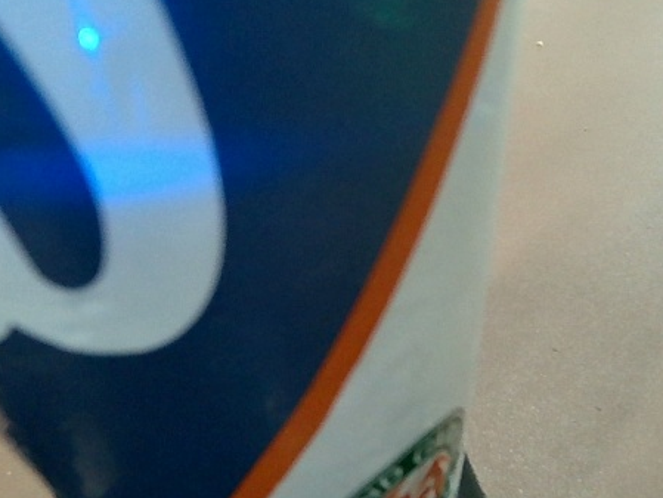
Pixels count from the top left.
Prompt: How far off is the spot at (412, 389) from whoever took this picture? Report lengths in centimeters. Leave out the unit.
Response: 6.4

Prompt: How far off is the spot at (470, 447) from whoever took this picture? Report lengths in centimeters. Leave out the unit.
Response: 20.7

Prompt: How far off is the spot at (576, 235) from whoever took this picture? Report lengths in centimeters. Leave out the unit.
Response: 29.0

Prompt: How far off is the spot at (409, 281) from whoever took this picture? Report lengths in centimeters. Leave out the unit.
Response: 6.0

Prompt: How far off is the spot at (47, 432) from whoever took this picture? Report lengths in centimeters. Leave out the unit.
Response: 6.3

Prompt: How far off is the spot at (269, 27) from whoever took this picture? Report lengths in centimeters. Leave out the unit.
Response: 5.4

Prompt: Between the spot at (409, 281) and the spot at (47, 432), how far is it? Report lengths in centimeters. Leave out the unit.
Response: 4.3

Prompt: i need the depth for the spot at (288, 469)
Report lengths in centimeters. Leave out the unit.
Response: 6.2

